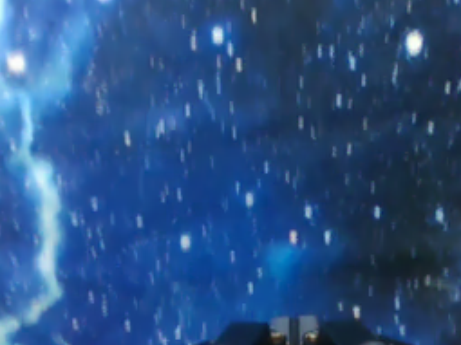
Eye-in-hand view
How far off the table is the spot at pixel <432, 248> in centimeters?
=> 0.0 cm
